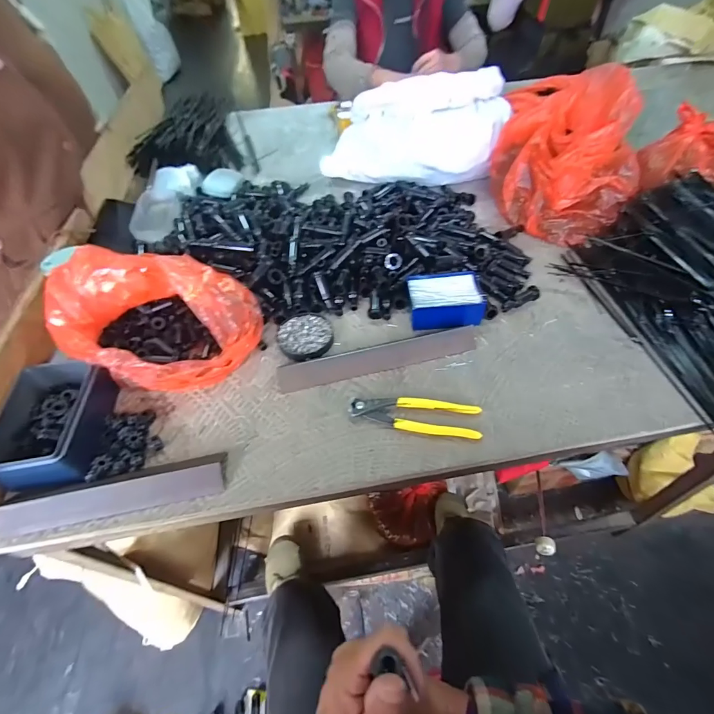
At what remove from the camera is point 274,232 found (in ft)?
2.239

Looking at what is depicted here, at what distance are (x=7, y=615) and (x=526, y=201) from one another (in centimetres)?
175.0

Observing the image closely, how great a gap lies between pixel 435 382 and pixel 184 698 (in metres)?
1.068

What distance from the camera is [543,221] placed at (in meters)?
0.720

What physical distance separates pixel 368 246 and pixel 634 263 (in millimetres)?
440

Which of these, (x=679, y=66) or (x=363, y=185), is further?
(x=679, y=66)

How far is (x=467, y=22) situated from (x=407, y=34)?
272 millimetres

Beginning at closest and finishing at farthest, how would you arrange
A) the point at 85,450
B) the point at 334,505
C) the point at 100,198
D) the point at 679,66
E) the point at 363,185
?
the point at 85,450 < the point at 100,198 < the point at 363,185 < the point at 334,505 < the point at 679,66

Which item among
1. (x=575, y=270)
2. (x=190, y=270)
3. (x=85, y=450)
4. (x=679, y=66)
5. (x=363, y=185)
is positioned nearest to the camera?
(x=85, y=450)

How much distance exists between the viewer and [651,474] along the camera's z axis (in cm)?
97.7

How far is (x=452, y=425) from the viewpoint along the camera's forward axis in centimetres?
48.6

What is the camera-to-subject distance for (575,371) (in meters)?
0.531

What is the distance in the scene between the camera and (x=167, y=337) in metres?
0.578

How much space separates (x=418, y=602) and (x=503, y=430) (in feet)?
2.635

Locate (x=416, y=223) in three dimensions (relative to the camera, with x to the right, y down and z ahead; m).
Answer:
(0.110, -0.246, 0.706)

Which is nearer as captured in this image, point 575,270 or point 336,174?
point 575,270

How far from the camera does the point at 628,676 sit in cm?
91.5

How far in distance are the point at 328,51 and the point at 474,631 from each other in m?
1.539

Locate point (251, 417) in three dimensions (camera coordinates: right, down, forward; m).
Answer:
(-0.138, 0.080, 0.515)

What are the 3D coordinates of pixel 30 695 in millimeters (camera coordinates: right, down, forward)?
(-842, 876, 1038)

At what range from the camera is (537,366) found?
21.12 inches

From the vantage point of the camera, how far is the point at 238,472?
0.465m

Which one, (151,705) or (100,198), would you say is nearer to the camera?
(100,198)
